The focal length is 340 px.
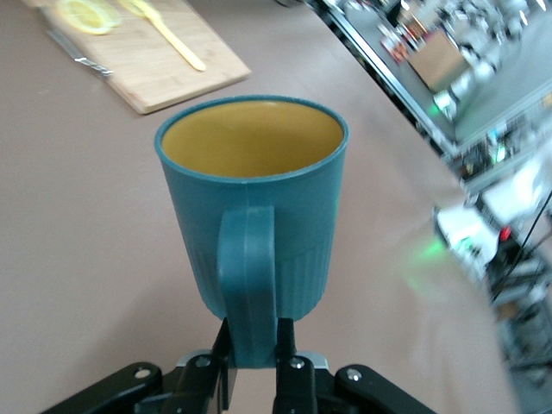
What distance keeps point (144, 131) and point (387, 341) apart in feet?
1.598

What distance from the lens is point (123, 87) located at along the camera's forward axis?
434mm

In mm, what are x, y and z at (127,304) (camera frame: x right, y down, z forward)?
(-141, 87, 310)

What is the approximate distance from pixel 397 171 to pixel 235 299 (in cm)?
103.5

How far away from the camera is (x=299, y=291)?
0.492ft

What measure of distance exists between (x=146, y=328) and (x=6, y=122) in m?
0.244

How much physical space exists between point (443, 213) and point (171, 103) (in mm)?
893

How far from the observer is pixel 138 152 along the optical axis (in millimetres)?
414

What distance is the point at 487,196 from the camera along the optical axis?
0.958 metres

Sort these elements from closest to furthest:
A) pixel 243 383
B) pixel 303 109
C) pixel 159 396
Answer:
pixel 159 396 → pixel 303 109 → pixel 243 383

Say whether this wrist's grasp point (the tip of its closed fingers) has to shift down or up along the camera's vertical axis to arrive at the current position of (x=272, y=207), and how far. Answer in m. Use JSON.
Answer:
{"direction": "up", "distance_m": 0.063}

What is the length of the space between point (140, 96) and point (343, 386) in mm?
448

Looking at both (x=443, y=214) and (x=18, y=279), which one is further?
(x=443, y=214)

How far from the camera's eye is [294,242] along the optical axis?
129 mm

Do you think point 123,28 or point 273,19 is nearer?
point 123,28

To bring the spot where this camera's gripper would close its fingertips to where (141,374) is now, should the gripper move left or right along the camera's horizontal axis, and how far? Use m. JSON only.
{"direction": "left", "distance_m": 0.035}

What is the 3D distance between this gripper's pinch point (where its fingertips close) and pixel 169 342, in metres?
0.189

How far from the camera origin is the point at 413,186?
3.541 feet

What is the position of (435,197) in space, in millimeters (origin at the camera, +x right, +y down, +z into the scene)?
(562, -49, 1190)

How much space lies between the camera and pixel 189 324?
338 mm

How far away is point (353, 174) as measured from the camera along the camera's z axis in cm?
81.3

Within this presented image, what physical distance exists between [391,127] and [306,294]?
1266mm

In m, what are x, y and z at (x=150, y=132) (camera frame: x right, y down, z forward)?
(-0.171, -0.105, 0.445)

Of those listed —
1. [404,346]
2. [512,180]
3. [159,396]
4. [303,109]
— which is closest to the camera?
[159,396]

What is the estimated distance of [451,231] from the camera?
987 millimetres

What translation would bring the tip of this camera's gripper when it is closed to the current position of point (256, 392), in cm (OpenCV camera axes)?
(-1.3, 12.7, 18.2)

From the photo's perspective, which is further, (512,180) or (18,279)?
(512,180)
